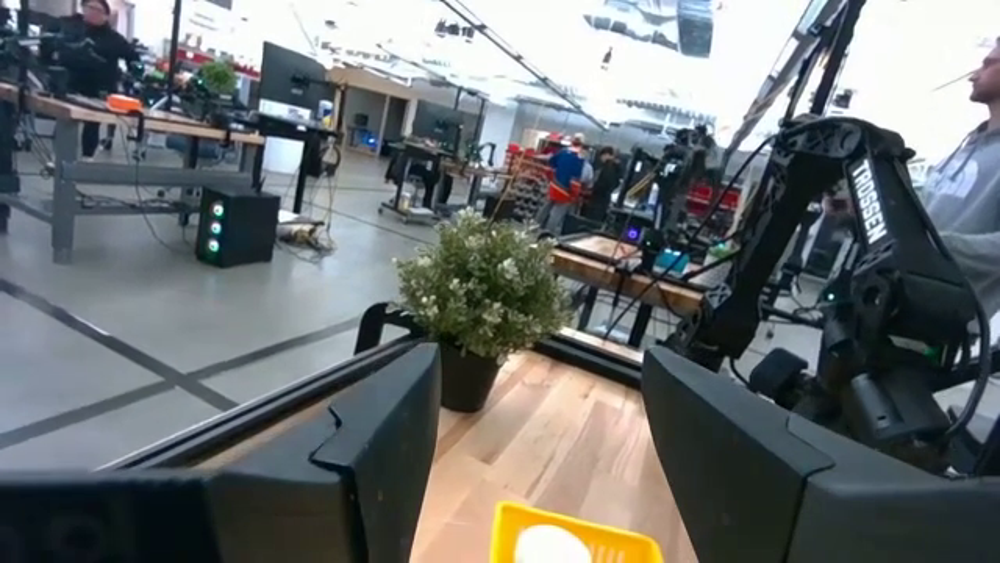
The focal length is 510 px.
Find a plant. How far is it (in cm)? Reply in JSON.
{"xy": [485, 294], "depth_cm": 50.2}
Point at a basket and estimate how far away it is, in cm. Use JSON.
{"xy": [522, 515], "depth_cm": 34.2}
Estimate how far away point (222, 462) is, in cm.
40.0
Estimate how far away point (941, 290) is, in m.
0.407
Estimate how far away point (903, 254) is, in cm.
42.4
